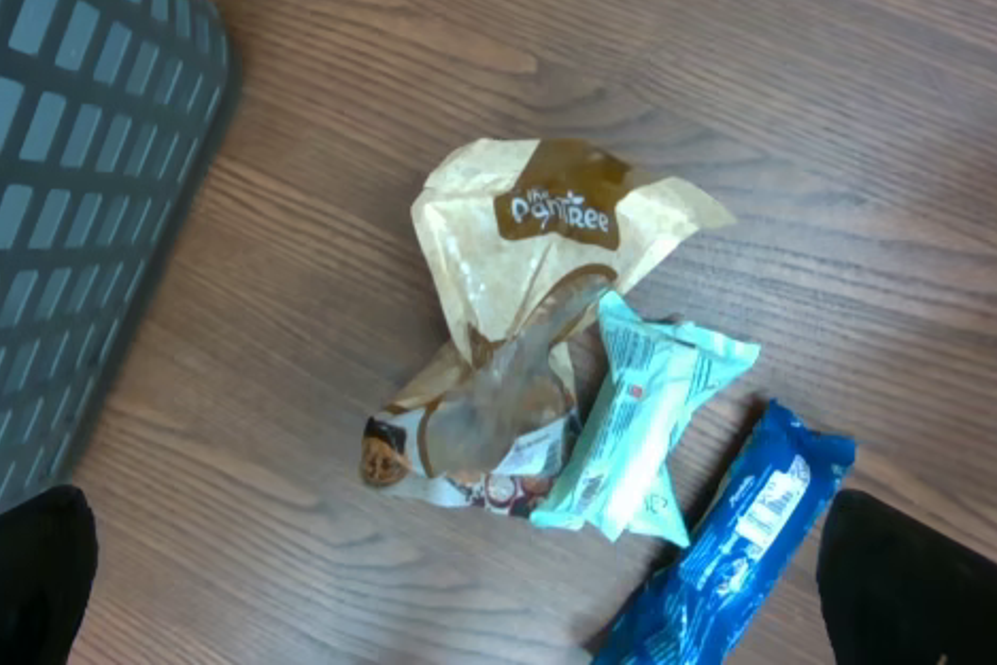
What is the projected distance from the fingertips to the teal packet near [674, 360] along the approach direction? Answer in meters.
0.214
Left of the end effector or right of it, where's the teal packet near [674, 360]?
right
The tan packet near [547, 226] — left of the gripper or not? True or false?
false
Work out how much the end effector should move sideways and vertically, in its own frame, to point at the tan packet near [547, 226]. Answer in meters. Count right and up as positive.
(0.044, -0.041)
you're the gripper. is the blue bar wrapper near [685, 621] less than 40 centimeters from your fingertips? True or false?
true
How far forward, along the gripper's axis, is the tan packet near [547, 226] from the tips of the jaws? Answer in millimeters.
222
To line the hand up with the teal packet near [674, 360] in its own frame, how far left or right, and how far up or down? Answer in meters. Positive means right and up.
(0.109, -0.107)
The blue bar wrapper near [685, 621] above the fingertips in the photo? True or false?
false
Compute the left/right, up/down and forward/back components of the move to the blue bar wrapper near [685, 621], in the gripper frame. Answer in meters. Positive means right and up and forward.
(0.117, -0.225, 0.161)
